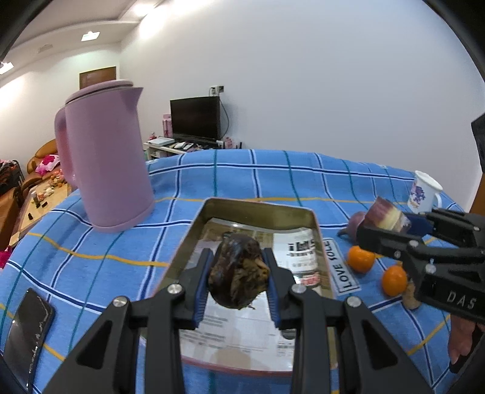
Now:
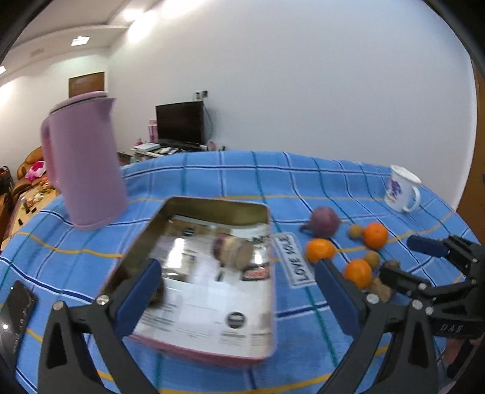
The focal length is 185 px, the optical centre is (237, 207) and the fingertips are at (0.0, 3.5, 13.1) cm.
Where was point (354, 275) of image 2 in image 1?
[392, 282]
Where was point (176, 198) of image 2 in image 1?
[214, 199]
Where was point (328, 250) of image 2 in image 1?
[369, 255]
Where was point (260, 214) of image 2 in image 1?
[304, 218]
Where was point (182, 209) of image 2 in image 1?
[221, 212]
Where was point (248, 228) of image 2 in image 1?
[291, 233]
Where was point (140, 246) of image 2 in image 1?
[183, 251]
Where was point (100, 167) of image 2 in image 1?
[125, 163]
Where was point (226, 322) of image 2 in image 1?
[280, 333]
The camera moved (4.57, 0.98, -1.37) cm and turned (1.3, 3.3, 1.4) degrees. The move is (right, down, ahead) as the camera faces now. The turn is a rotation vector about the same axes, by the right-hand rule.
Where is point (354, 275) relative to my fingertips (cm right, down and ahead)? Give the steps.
Same point in image 1: (392, 282)
Lens distortion: too large to triangulate
Estimated depth: about 17.0 cm
Right of the camera: about 13.3 cm
Down from the camera: about 7.8 cm
Offset = (right, down, depth) - fingertips = (13.3, 7.8, 17.0) - (0.0, 3.5, 13.1) = (13.3, 4.3, 3.9) cm
Between the fingers? no
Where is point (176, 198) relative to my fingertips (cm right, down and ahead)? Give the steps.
Same point in image 1: (214, 199)
Lens distortion: too large to triangulate
Estimated depth: about 26.4 cm
Right of the camera: about -9.1 cm
Down from the camera: about -1.4 cm
Offset = (right, down, depth) - fingertips = (-9.1, -1.4, 26.4) - (0.0, 3.5, 13.1) = (-9.1, -4.9, 13.3) cm
Between the fingers? no
